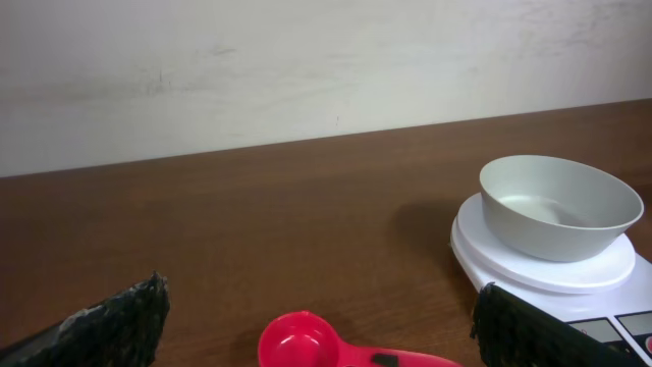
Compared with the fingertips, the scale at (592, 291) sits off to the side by 21.3 centimeters right.
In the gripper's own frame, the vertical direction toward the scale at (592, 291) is down.
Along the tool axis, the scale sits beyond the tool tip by 12.6 centimeters.
